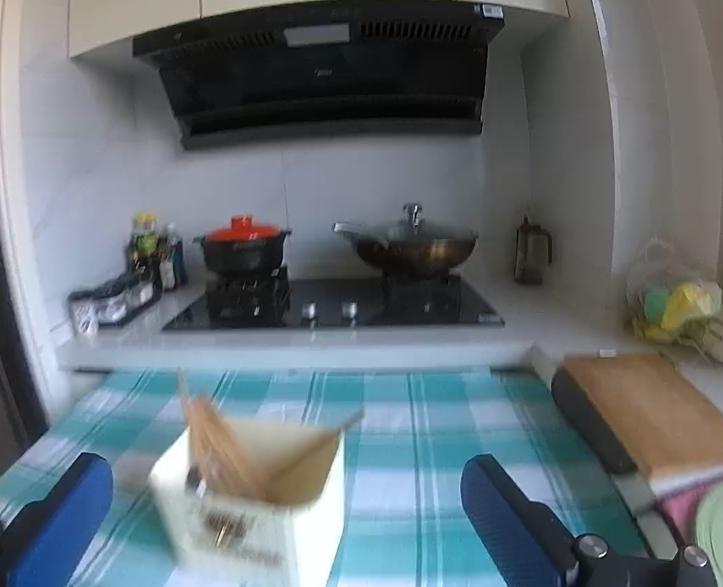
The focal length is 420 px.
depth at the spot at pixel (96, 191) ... 0.970 metres.
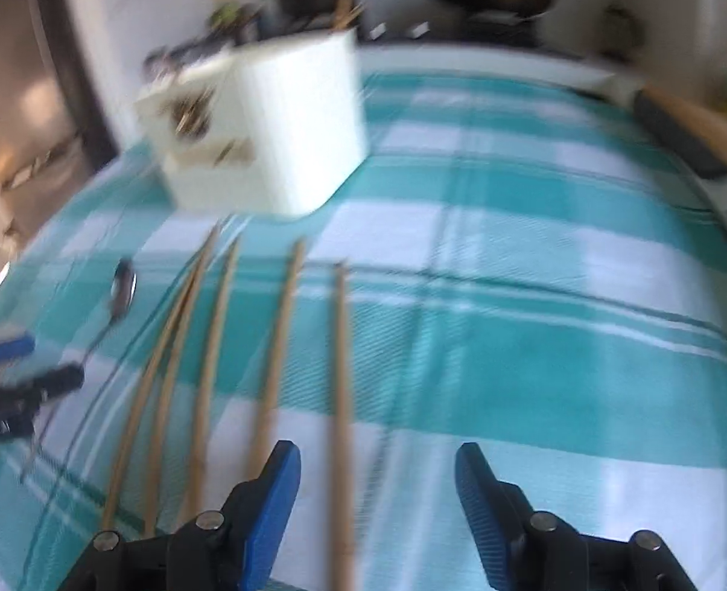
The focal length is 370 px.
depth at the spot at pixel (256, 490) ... 0.083 metres.
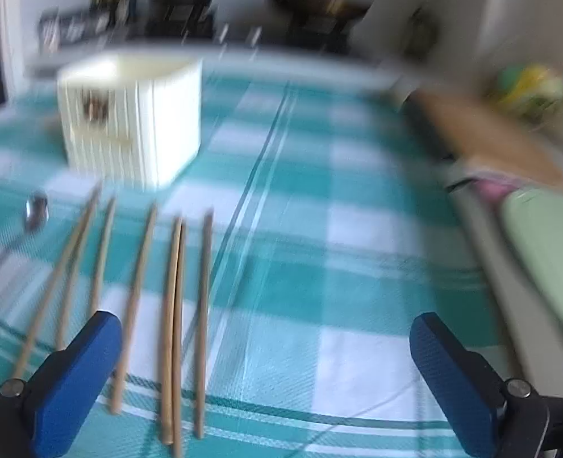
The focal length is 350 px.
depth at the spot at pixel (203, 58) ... 0.734 metres.
